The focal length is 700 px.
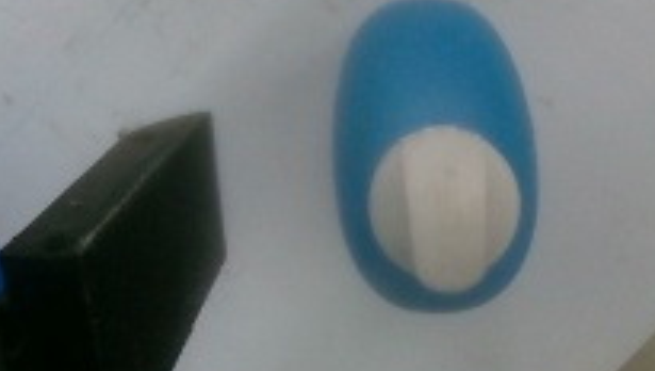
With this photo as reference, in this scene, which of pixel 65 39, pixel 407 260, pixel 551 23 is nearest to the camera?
pixel 407 260

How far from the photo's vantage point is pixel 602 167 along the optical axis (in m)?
0.326

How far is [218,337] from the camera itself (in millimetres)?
356

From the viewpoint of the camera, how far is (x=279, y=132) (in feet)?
1.107

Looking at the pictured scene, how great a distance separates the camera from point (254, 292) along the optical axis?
1.152 feet

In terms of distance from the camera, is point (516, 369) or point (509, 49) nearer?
point (509, 49)

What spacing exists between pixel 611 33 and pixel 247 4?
174 mm

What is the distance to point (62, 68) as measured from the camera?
34.2 cm

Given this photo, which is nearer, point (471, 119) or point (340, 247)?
point (471, 119)

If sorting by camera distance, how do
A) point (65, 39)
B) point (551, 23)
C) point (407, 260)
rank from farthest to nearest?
point (65, 39) → point (551, 23) → point (407, 260)

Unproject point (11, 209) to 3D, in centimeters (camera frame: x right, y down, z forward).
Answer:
(-15.2, 1.1, 35.6)

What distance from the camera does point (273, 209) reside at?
0.344 metres

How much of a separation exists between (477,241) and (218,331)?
0.241 meters

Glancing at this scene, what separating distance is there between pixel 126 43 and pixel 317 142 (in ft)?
0.336

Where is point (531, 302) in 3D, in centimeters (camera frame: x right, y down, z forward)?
(10.2, 5.8, 33.9)

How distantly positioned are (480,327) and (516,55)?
135mm

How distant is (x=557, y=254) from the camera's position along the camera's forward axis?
334 mm

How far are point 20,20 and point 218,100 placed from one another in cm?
10.1

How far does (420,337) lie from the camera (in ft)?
1.139

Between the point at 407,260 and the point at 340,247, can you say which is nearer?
the point at 407,260

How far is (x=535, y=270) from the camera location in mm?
337

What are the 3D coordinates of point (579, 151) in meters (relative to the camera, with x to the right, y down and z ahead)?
(0.123, -0.016, 0.325)

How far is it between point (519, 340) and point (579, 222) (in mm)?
66
